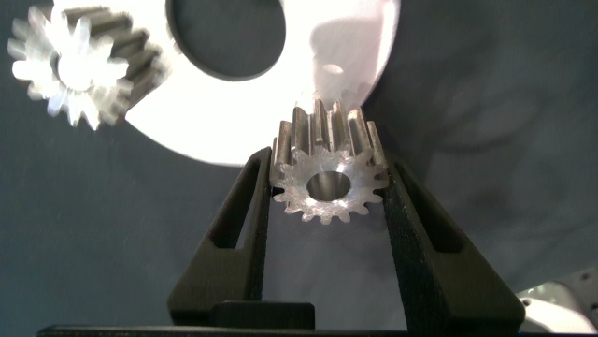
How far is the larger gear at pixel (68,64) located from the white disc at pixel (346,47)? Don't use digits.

Eleven centimetres.

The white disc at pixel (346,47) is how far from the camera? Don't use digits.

Thirteen centimetres.

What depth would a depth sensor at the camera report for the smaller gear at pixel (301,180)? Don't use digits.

Ten centimetres.

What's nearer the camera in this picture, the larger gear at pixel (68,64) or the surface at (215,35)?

The larger gear at pixel (68,64).

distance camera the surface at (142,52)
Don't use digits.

Twelve centimetres.

